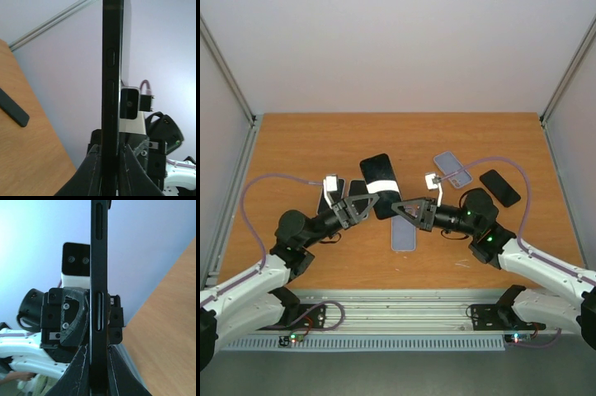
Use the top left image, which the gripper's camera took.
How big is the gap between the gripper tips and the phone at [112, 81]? About 47 mm.
